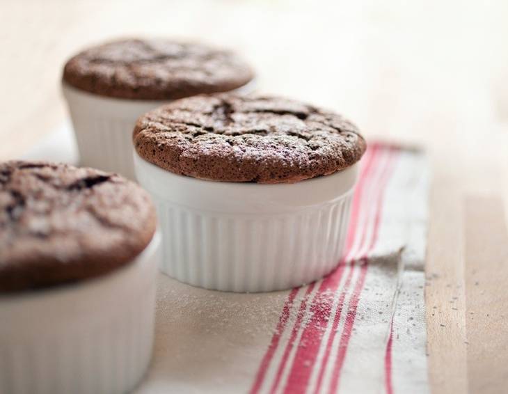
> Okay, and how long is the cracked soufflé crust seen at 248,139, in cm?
Around 9 cm, longest side.
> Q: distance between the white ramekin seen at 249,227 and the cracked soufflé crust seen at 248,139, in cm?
About 4 cm apart.
